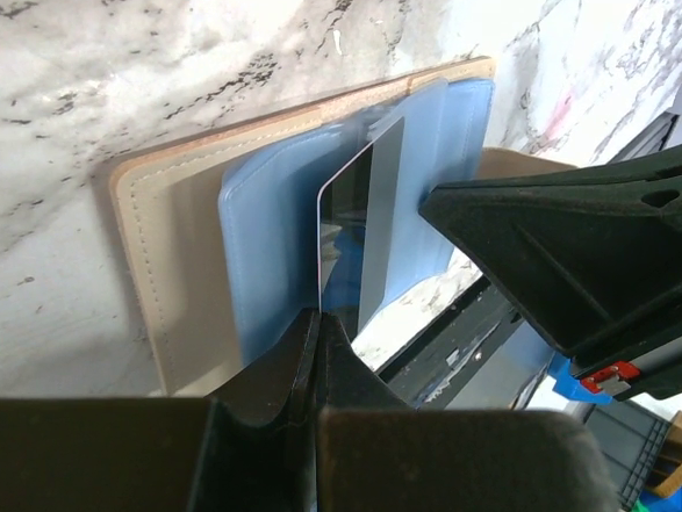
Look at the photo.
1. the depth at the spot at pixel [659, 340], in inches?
5.6 in.
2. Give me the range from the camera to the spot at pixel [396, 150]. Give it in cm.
15.6 cm.
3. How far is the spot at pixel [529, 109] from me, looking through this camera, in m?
0.246 m.
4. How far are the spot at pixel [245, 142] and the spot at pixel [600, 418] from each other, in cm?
279.8 cm.
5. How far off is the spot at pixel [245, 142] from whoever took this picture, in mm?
113 mm.
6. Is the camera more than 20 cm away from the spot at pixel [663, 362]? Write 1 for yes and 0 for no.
0
